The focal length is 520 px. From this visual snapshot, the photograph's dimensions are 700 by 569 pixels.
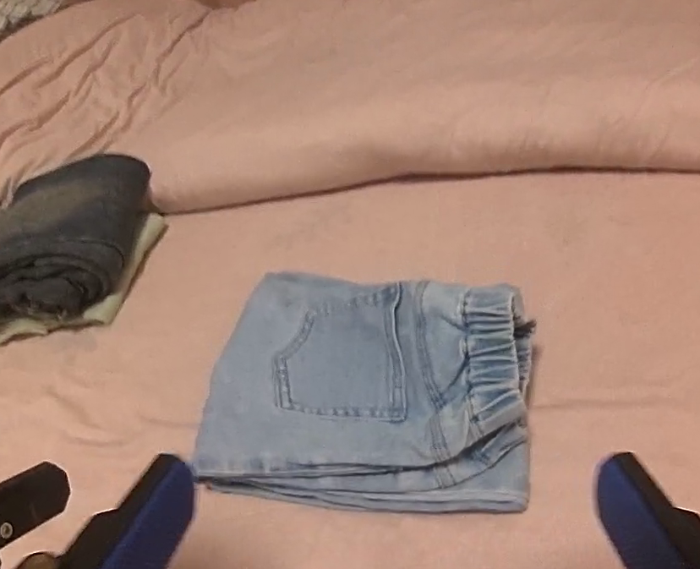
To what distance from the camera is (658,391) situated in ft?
1.020

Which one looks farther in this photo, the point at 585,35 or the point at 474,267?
the point at 585,35

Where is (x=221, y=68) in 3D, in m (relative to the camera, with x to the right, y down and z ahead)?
(-0.235, -0.384, 0.863)

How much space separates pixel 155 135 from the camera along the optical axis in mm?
703

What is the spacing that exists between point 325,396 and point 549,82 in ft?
1.343

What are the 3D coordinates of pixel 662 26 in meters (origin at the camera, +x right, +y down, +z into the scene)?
(0.438, -0.380, 0.592)

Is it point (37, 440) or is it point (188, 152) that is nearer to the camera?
point (37, 440)

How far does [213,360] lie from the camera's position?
0.451 m

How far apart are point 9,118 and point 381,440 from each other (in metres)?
0.804

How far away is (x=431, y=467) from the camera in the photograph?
12.42 inches

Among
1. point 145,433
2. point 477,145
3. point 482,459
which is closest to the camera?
point 482,459

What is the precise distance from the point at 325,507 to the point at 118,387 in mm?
249

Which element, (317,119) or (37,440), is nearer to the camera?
(37,440)

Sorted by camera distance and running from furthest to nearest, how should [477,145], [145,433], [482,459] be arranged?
[477,145] → [145,433] → [482,459]

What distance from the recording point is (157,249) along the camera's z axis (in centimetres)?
61.4

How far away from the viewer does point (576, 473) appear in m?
0.291

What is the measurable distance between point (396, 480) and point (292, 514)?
0.242 feet

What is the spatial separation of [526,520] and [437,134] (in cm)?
38.7

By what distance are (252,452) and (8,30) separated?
107.0cm

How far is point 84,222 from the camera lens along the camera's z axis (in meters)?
0.534

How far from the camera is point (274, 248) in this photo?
1.796ft

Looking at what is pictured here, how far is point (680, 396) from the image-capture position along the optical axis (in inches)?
11.91

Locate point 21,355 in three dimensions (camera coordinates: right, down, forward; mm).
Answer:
(-398, 80, 539)
